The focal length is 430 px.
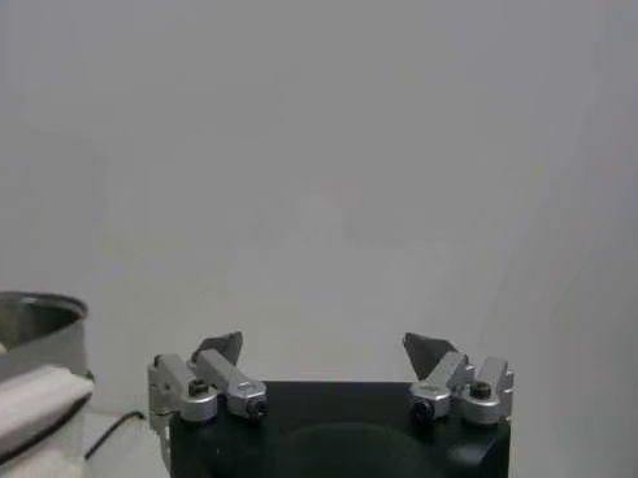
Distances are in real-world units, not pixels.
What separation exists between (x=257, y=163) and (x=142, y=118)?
0.185 meters

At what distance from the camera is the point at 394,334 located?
0.515 m

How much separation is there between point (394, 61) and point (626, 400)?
0.445 metres

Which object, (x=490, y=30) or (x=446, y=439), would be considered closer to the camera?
(x=446, y=439)

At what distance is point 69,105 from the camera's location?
61.5 cm

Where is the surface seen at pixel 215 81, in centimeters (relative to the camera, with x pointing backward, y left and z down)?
(-55.2, 13.5, -20.3)

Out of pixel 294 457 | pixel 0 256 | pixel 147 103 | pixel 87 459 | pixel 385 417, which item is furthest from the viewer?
pixel 0 256

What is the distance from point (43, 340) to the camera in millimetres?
294

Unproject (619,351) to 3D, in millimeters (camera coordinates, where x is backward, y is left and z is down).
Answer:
(-460, -316, 119)

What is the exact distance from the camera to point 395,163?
497 millimetres

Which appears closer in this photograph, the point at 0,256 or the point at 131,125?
the point at 131,125

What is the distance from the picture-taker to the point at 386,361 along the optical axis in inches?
20.47

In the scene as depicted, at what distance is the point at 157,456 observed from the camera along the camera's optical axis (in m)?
0.517

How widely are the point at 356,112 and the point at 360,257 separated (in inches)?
6.71

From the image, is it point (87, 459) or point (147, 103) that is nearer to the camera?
point (87, 459)

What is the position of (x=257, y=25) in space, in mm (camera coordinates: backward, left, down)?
(-531, 76, -264)

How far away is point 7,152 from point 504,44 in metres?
0.706

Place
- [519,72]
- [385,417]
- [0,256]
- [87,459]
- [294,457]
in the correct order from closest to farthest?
[294,457], [385,417], [519,72], [87,459], [0,256]

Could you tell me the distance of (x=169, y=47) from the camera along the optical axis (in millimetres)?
566

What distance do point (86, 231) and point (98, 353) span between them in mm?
183

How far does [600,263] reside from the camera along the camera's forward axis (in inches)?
17.97

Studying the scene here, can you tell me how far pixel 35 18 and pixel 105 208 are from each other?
0.989 feet

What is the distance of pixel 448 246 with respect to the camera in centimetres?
49.1
